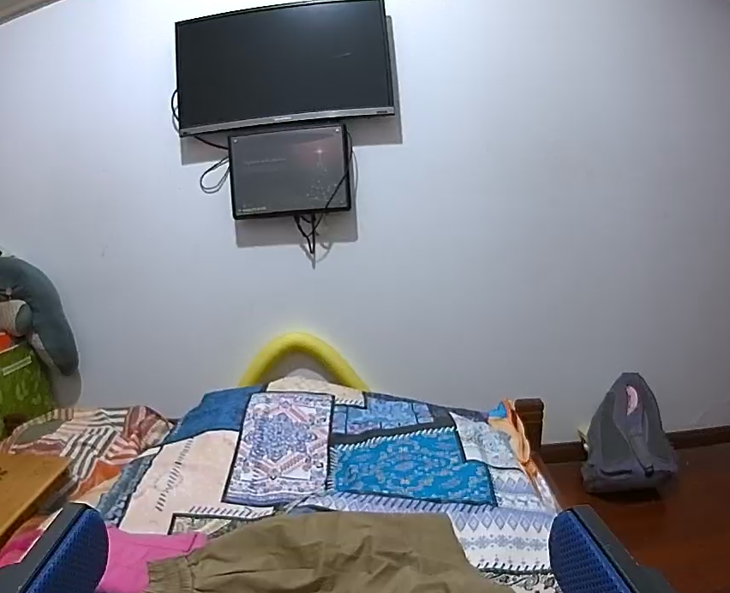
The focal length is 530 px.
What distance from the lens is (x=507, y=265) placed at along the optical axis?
1.799m

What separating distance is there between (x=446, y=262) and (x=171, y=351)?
1.032 m

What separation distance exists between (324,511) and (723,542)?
1423 mm

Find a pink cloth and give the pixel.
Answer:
(149,556)

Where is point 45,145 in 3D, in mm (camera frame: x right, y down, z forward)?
(-1222, -635, 1749)

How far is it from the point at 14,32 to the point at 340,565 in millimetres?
2360

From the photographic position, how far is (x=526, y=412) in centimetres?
120.0

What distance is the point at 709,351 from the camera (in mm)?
1840

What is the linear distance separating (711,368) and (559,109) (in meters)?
1.198

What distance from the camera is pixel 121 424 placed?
123.1 cm

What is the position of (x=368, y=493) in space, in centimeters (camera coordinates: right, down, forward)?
(0.7, 25.8, 66.5)

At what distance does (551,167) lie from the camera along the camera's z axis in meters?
1.753

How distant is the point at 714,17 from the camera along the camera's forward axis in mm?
1652

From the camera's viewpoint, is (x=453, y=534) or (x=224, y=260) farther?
(x=224, y=260)

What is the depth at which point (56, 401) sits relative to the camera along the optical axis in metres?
1.855

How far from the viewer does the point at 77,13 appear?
1684 mm

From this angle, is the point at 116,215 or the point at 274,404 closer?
the point at 274,404

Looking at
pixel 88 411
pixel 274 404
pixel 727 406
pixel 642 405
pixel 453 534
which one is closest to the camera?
pixel 453 534
